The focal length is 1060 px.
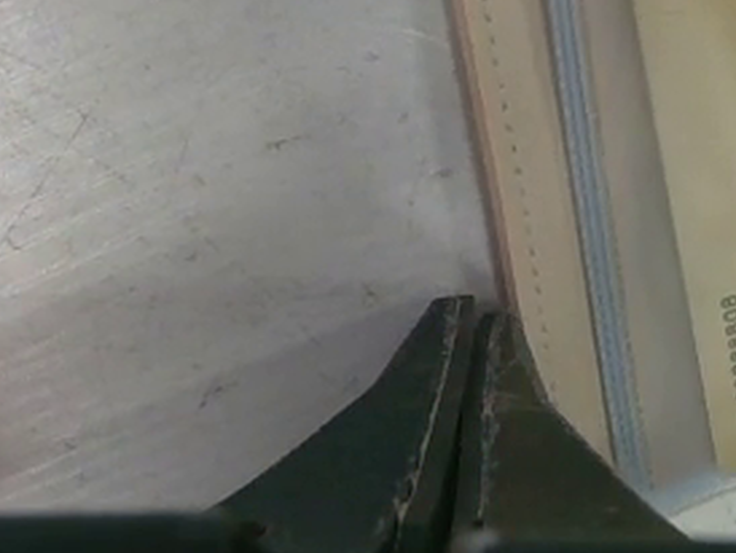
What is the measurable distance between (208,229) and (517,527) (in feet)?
0.26

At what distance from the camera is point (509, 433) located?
3.79 inches

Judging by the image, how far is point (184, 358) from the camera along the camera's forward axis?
14.6 cm

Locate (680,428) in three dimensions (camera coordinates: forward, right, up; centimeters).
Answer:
(16.2, 4.9, -2.4)

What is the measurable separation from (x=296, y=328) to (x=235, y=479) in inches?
0.90

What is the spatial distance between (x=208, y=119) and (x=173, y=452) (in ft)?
0.15

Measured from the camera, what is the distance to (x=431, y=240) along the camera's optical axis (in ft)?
0.49

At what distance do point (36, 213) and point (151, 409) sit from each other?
3.0 centimetres

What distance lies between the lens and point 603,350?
0.16m

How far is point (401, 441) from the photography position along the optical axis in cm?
9.6

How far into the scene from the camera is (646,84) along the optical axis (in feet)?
0.48

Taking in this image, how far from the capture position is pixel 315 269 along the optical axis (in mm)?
146

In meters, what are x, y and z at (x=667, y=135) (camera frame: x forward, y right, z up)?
(0.147, 0.043, 0.020)

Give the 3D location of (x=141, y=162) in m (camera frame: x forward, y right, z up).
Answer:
(0.138, -0.028, 0.015)

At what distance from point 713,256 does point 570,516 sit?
8.6cm

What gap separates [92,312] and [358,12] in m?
0.05

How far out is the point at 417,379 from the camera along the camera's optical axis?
112 mm

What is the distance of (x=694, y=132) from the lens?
14.7 cm
